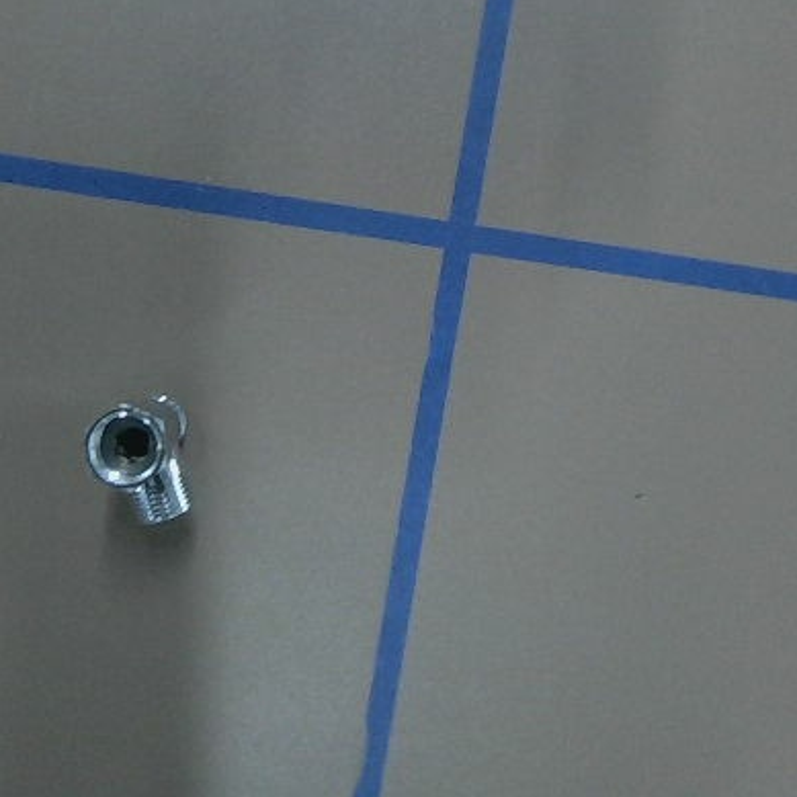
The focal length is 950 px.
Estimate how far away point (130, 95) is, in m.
0.338
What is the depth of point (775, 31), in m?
0.343
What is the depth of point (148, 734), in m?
0.349
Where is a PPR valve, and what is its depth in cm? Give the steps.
Pixel: (136, 441)
Edges: (89, 460), (179, 458)
Size in the image = sqrt((179 - 89)^2 + (460 - 458)^2) = 90 px
Real size: about 2.8 cm
Distance = focal length * real size / size in the image = 950 * 2.8 / 90 = 29.6 cm
